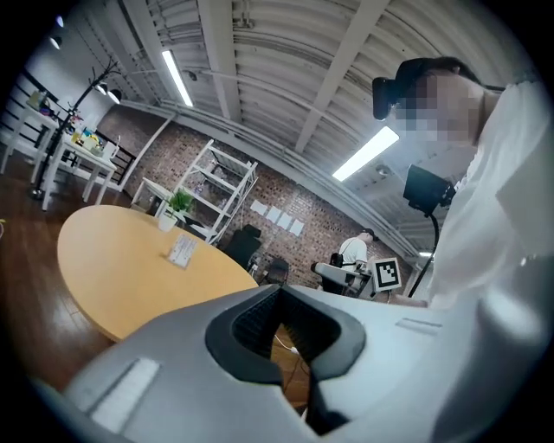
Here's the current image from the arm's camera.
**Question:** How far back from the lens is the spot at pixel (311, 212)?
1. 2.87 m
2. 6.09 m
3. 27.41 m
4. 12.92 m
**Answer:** 1

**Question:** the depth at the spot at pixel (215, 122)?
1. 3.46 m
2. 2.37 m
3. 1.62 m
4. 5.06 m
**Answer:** 2

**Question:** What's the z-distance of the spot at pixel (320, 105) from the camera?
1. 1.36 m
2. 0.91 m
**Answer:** 1

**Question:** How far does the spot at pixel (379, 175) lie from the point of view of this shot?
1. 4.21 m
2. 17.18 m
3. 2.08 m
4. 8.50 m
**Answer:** 3

